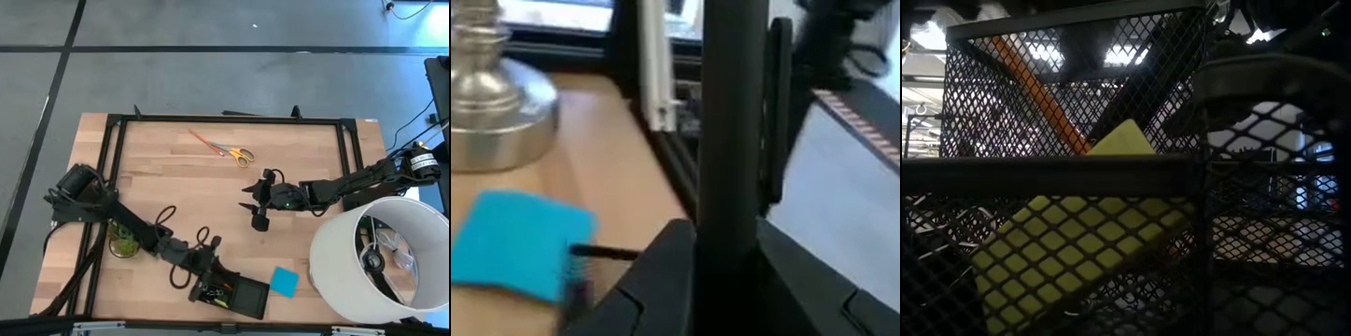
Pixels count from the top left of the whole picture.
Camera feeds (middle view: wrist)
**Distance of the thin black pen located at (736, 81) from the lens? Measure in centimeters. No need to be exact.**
Roughly 9 centimeters from the viewpoint.

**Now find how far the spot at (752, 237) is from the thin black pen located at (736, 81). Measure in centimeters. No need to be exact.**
My estimate is 3 centimeters.

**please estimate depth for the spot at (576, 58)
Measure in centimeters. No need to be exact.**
Around 53 centimeters.

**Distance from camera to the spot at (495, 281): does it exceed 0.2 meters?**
yes

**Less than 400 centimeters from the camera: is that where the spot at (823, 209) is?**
yes

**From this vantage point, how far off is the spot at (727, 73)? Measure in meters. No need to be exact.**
The depth is 0.09 meters.

